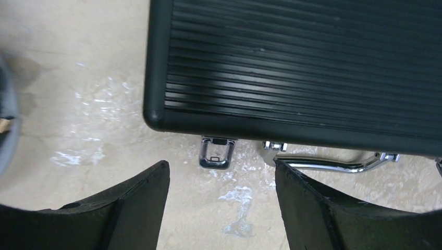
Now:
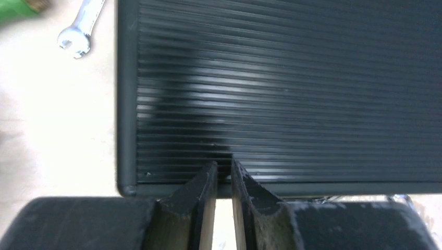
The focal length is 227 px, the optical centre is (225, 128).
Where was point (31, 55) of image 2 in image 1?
out of view
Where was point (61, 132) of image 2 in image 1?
[94, 69]
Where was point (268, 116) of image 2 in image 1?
[315, 49]
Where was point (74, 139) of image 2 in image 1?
[106, 78]
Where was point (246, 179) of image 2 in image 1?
on the gripper
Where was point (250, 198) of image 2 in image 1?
on the gripper
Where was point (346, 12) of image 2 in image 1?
out of view
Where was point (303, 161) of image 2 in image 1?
[351, 106]
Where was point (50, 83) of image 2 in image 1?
[85, 16]
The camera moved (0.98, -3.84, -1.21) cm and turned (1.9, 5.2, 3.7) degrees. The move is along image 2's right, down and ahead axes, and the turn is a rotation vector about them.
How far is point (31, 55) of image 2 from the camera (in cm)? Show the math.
Match in image 1: out of view, so can't triangulate
Estimated depth: about 17.4 cm
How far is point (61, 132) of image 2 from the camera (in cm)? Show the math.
Match in image 1: (94, 69)
Lens distortion: small
Corrected for the turn = (94, 69) rotated by (-1.9, -5.2, -3.7) degrees = (63, 83)
Shift in y = 83 - 132 = -49 px
Pixels from centre = 83 - 128 = -45 px
Depth = (focal length * move down - pixels from centre * move ahead) / shift = (227 * (-3.84) - (-45) * (-1.21)) / (-49) = (-871.68 - 54.45) / (-49) = -926.13 / (-49) = 18.9 cm
